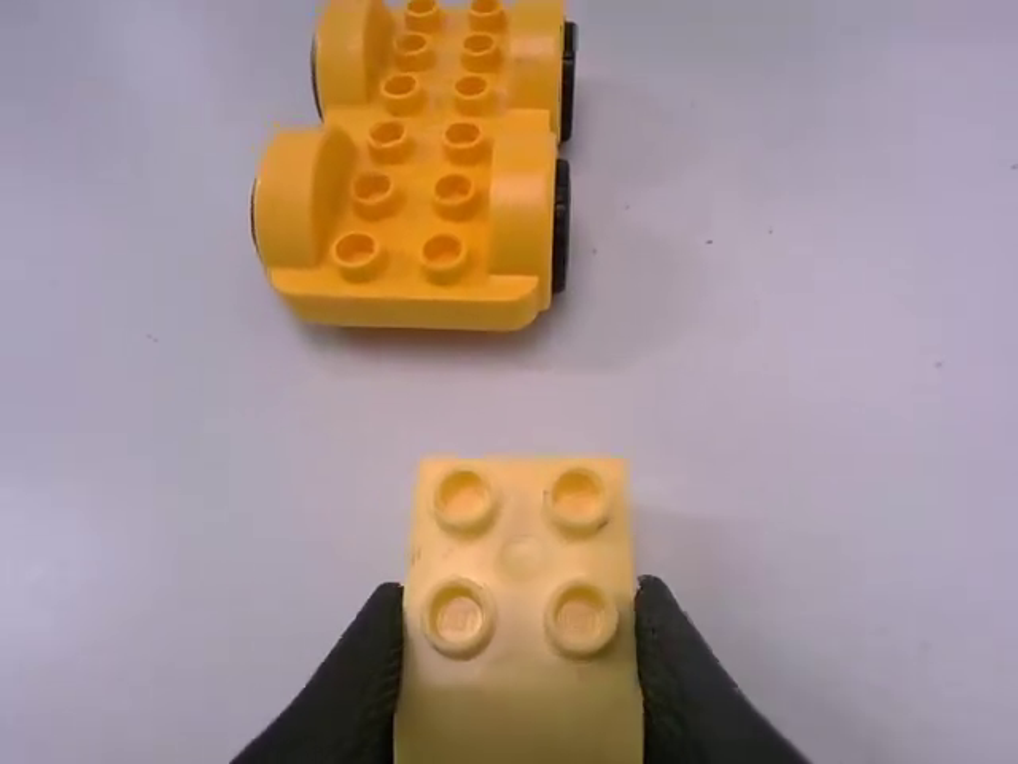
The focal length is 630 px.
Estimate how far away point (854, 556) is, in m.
0.106
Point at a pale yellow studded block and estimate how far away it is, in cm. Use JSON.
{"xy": [520, 581], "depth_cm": 8.5}
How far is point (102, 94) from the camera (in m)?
0.182
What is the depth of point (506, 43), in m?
0.145
